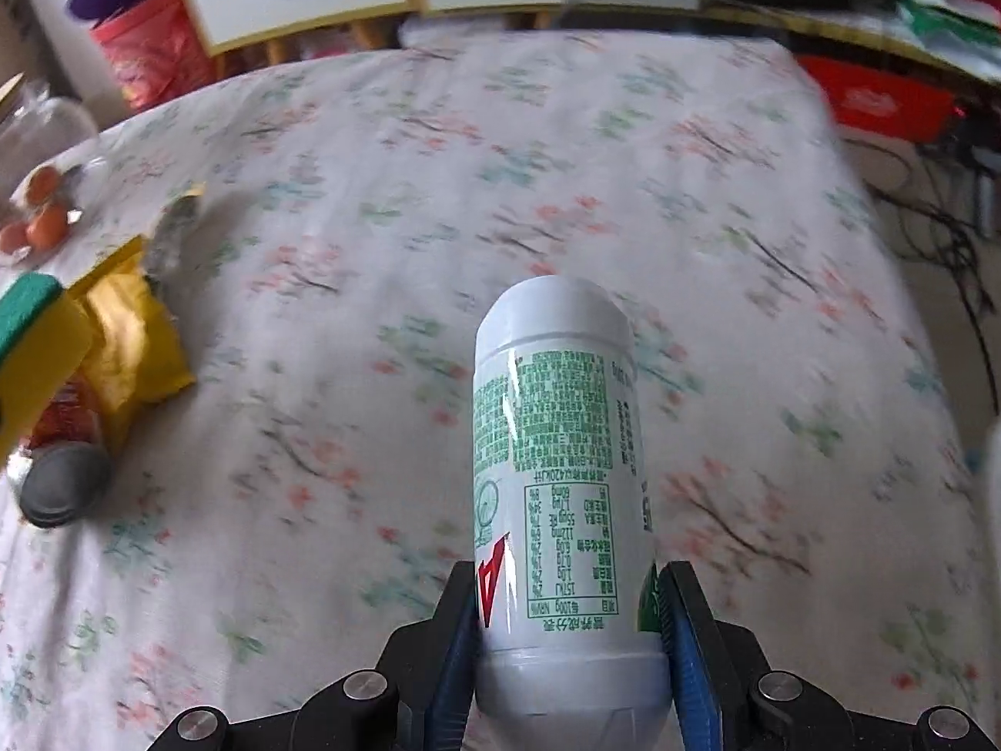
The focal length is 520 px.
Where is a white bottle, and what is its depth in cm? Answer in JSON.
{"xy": [574, 685], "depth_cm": 8.2}
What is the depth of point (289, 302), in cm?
21.4
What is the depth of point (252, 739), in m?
0.057
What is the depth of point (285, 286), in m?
0.216
